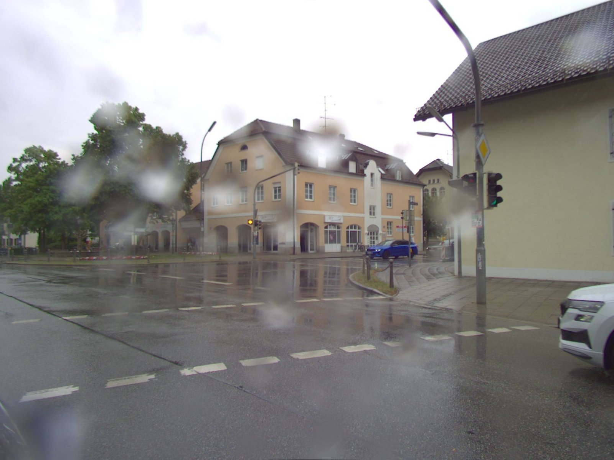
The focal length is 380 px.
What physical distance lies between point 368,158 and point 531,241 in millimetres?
34163

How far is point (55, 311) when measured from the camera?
791cm

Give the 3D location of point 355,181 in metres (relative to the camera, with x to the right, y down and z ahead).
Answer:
(5.03, -4.95, 39.92)

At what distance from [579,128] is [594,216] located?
8.85 ft

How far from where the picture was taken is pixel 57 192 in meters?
44.6

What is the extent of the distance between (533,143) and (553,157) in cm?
78

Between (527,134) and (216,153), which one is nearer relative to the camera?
(527,134)

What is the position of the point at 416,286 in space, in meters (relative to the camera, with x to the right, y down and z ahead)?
(3.52, 1.77, 12.25)

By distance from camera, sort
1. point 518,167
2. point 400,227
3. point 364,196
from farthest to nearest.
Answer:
1. point 400,227
2. point 364,196
3. point 518,167

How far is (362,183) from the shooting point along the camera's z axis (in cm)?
4060

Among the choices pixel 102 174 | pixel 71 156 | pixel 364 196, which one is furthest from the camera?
pixel 364 196

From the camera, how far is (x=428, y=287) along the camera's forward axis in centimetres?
1203

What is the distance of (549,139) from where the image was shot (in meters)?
12.3

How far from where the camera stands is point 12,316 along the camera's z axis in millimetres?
7295

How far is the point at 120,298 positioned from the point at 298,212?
84.2 feet

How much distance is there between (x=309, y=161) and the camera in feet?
122

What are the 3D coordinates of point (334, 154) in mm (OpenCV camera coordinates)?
(2981, -7991, 41663)

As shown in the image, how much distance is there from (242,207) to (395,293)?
2896cm

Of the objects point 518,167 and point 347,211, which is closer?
point 518,167

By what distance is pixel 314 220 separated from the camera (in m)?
36.2

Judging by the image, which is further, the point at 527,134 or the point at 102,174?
the point at 102,174

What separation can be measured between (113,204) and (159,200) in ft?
12.1

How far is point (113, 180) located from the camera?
30.7m
